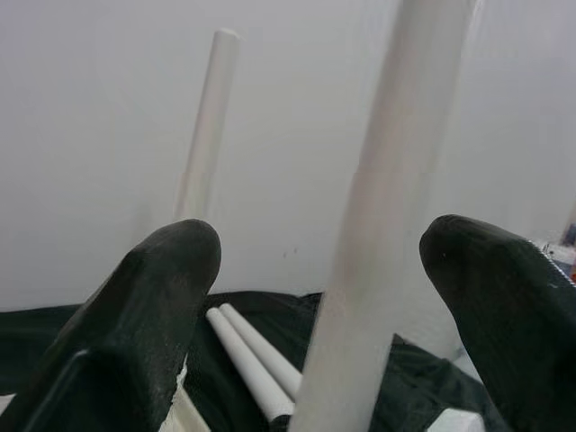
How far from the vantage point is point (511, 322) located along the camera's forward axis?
6.7cm

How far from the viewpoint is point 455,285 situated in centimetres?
8.5

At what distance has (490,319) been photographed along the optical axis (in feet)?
0.237

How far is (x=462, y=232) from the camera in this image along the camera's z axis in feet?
0.277

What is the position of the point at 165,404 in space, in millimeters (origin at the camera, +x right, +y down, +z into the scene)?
(-25, 37, 71)

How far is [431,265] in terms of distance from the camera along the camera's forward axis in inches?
3.80

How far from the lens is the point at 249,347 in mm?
547

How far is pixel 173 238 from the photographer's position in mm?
82

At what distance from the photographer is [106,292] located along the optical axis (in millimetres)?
62

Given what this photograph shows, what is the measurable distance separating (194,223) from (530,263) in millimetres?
75

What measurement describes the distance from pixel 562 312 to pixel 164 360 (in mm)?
69

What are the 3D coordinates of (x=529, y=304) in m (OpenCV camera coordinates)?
(0.041, 0.016, 0.063)

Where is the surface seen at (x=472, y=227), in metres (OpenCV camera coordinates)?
(0.041, 0.003, 0.084)

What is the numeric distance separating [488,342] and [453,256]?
0.067ft

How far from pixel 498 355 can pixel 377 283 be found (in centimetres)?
4.8

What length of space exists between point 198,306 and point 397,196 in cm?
6.8

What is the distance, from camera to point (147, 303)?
62 mm
